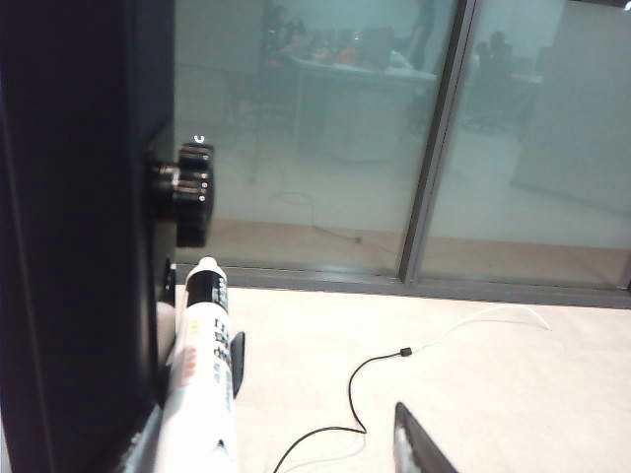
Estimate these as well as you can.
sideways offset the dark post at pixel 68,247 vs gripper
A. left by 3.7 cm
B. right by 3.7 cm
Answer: A
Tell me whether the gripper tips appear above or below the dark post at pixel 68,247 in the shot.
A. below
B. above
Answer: A
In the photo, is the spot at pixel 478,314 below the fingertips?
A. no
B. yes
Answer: A
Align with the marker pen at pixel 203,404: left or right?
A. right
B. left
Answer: B
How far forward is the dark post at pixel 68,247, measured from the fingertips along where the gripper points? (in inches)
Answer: 0.2 in
